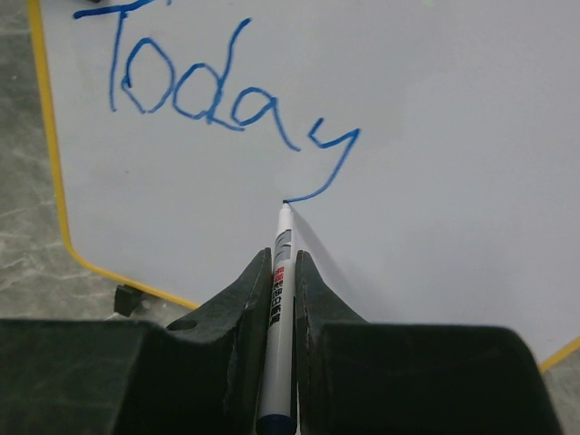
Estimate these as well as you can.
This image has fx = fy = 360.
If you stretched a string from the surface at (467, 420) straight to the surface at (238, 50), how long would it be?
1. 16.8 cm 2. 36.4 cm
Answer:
1
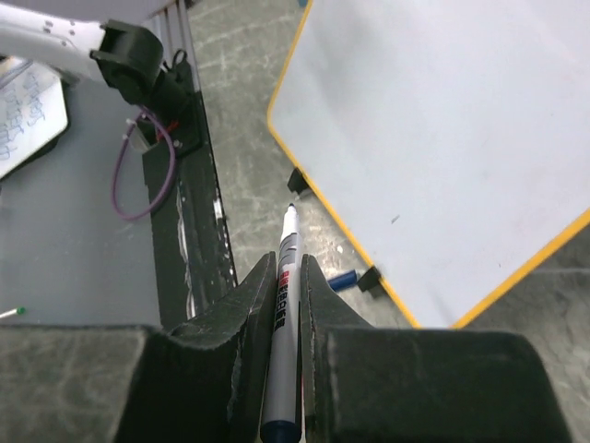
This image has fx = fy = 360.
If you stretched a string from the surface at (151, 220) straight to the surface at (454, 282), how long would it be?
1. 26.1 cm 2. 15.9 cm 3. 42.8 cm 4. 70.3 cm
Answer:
3
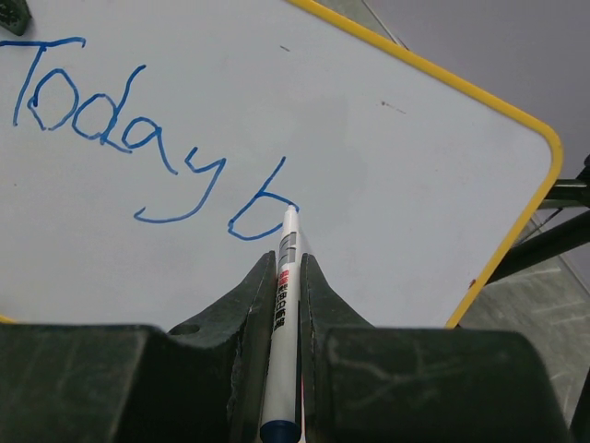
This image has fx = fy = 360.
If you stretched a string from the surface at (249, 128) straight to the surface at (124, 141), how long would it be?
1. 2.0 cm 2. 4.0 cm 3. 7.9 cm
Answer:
3
